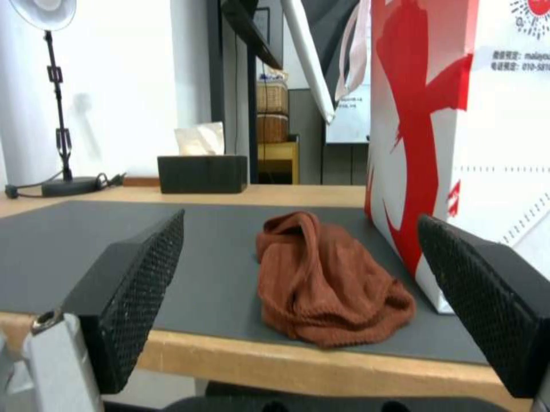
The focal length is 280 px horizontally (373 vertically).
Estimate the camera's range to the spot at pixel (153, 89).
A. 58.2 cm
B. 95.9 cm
B.

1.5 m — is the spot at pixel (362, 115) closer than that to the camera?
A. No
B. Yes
A.

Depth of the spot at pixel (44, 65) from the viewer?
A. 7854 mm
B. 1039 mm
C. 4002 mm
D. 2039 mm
B.

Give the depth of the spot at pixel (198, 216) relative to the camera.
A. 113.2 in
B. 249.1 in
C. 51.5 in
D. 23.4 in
D.

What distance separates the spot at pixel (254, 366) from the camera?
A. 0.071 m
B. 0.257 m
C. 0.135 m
B.

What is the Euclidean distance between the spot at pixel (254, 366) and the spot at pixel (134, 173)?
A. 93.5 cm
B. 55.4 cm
A.

